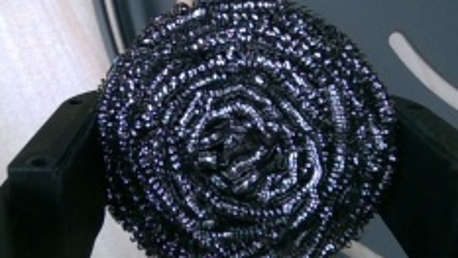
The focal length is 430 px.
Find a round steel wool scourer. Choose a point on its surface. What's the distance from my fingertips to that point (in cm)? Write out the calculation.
Where the fingertips would meet: at (229, 111), depth ≈ 11.2 cm
Round steel wool scourer: at (246, 117), depth ≈ 7.0 cm
Ahead = object depth - fingertip depth = 7.0 - 11.2 = -4.2 cm
Right of the fingertips ≈ -0.1 cm
Down from the fingertips ≈ -0.2 cm
Total distance = √(ahead² + right² + down²) = √((-4.2)² + (-0.1)² + (-0.2)²) = 4.2 cm
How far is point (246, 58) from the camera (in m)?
0.070
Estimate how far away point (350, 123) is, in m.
0.071
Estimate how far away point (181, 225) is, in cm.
7.2
